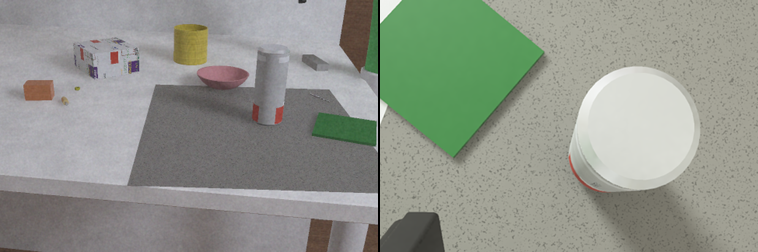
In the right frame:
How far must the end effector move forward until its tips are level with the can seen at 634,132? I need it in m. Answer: 0.079 m.
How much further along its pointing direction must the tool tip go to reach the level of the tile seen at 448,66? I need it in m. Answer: 0.215 m.
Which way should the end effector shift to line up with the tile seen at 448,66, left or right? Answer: Left.
